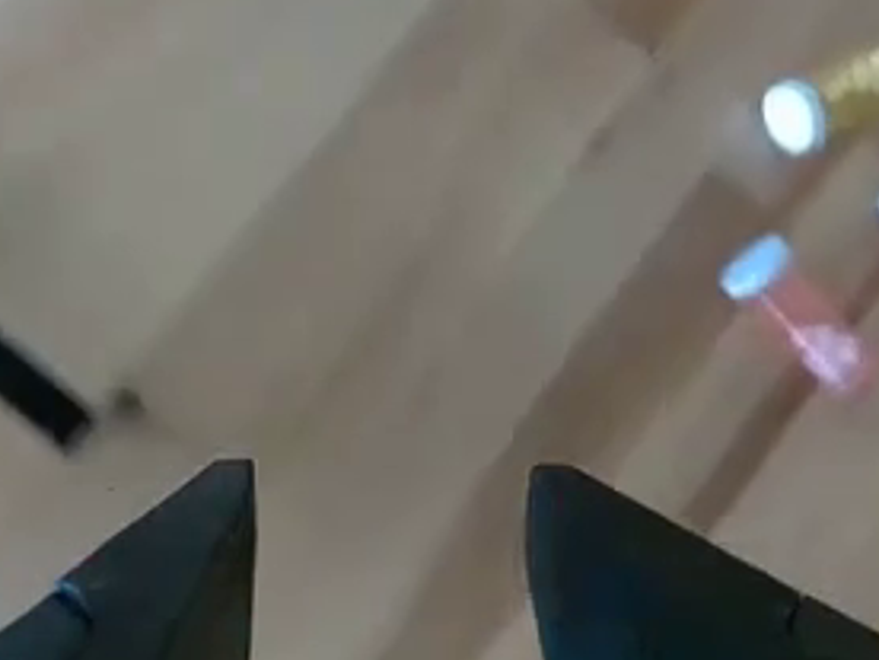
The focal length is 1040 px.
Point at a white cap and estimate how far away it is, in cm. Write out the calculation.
Location: (759, 266)
Endpoints: (728, 295), (784, 239)
Size in pixels = √((784 − 728)² + (295 − 239)²) = 79 px
Physical size ≈ 3.0 cm
Distance = focal length × physical size ÷ size in pixels = 1040 × 3.0 ÷ 79 = 39.5 cm
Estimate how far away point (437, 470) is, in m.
0.40
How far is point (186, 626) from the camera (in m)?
0.07
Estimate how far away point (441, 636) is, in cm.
39.3
